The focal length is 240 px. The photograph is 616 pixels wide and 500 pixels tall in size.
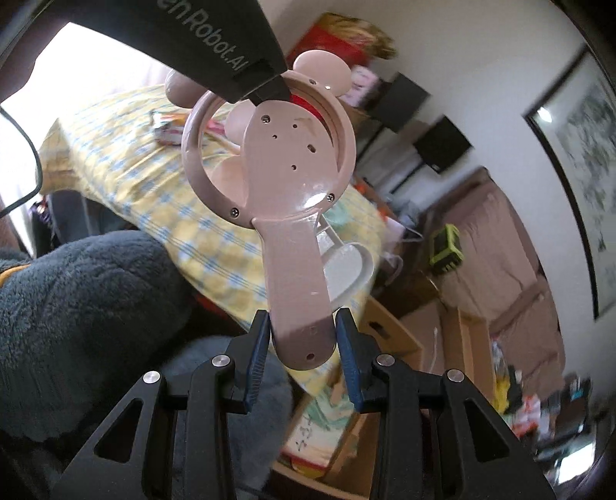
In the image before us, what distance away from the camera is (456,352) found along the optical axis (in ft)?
2.07

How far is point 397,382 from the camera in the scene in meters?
0.06

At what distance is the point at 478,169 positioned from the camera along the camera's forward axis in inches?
34.11

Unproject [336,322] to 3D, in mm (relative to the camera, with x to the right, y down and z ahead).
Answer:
(17, 33, 112)

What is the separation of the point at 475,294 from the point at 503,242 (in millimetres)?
255

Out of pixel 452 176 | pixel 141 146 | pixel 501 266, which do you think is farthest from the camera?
pixel 452 176

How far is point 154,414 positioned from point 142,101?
495mm

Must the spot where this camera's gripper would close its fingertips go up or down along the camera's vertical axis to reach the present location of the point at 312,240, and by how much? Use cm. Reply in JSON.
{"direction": "up", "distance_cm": 4.3}

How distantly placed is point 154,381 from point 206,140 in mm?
370

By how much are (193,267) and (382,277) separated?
1.823 feet

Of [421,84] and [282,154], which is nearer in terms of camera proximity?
[282,154]

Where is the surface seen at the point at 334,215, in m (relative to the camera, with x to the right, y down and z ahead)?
(0.049, -0.060, 0.351)

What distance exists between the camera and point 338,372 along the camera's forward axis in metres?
0.46

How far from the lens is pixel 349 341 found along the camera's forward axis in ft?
0.29

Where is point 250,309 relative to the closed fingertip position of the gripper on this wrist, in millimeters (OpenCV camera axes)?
(-51, 15, 92)

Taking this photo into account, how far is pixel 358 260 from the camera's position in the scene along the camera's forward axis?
4.69 inches

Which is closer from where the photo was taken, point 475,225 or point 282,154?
point 282,154

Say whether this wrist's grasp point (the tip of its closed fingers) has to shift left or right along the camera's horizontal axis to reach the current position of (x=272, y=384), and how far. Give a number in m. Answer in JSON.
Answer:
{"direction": "left", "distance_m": 0.026}

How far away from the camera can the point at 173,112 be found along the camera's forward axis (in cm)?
32.4

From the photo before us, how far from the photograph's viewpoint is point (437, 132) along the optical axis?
0.77m

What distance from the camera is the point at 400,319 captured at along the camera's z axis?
0.60 m

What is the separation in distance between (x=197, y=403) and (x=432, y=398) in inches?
2.83

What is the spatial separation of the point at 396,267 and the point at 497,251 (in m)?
0.54

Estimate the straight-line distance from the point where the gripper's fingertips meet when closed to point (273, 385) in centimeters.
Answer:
9.5

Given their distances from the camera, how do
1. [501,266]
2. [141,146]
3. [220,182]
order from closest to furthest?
[220,182] → [141,146] → [501,266]

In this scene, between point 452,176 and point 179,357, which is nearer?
point 179,357

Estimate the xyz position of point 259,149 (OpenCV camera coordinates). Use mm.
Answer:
(-18, -46, 93)
